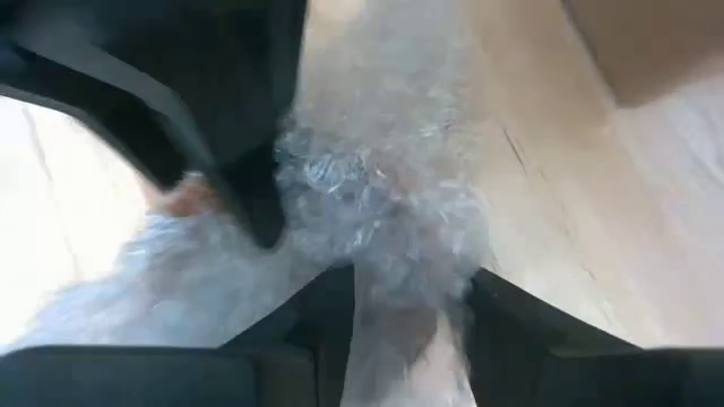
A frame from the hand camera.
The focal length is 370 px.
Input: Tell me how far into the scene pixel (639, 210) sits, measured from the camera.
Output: 0.190 m
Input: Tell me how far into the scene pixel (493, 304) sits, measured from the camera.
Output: 0.075 m
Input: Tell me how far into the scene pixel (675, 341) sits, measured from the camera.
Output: 0.180 m
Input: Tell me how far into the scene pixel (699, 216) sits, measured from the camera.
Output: 0.187 m
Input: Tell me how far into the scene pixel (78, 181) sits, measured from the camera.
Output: 0.228 m
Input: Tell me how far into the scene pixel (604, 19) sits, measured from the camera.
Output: 0.181 m
